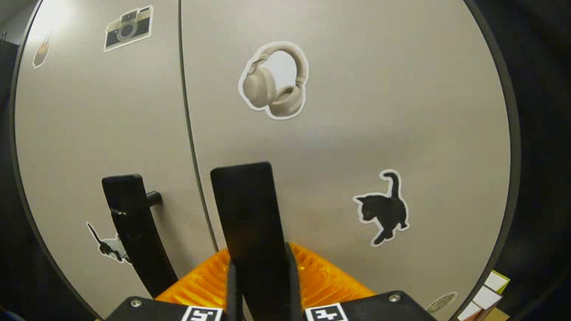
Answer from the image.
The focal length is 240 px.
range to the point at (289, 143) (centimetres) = 14.6
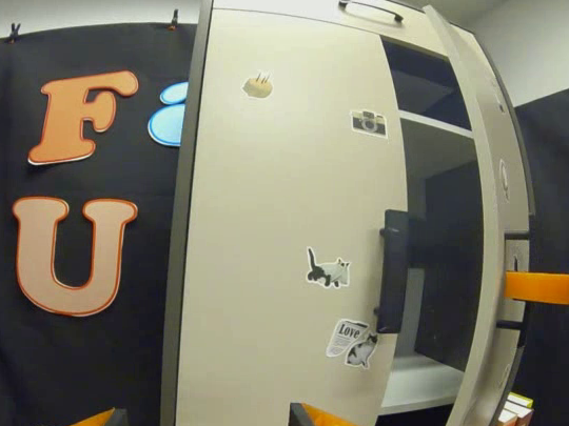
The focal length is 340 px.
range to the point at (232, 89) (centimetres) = 38.0
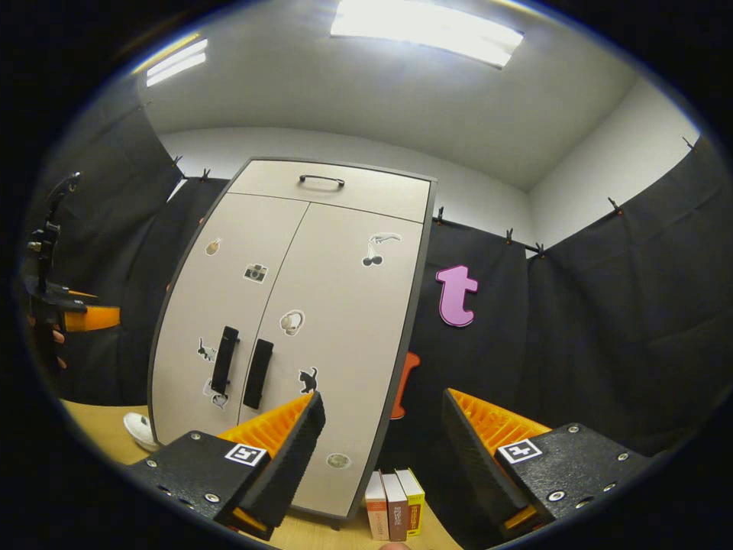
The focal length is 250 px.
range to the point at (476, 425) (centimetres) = 9.3
